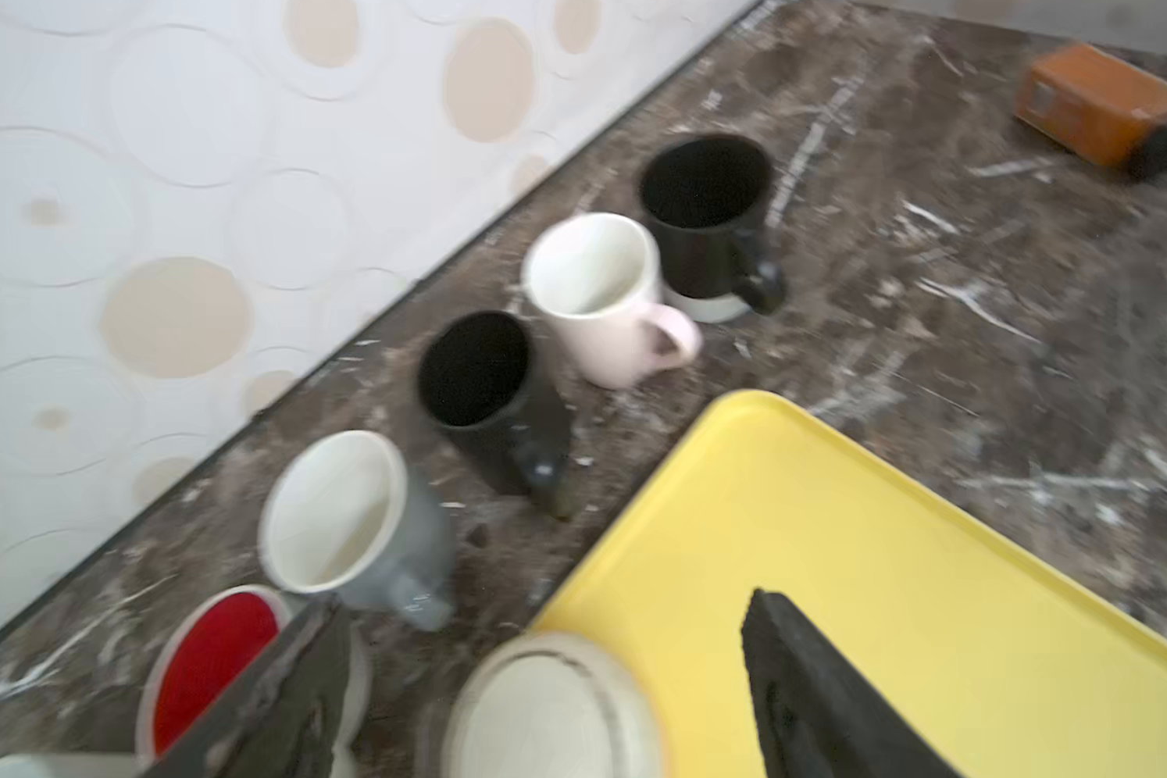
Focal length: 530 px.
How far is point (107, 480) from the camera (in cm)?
45.2
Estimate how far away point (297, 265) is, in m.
0.474
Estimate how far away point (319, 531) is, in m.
0.294
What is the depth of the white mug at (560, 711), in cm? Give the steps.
Real span ≈ 8.3 cm
Opposite edges: (450, 711), (653, 711)
Apparent span = 653 − 450 = 203 px
Depth = focal length × real span ÷ apparent span = 530 × 8.3 ÷ 203 = 21.7 cm
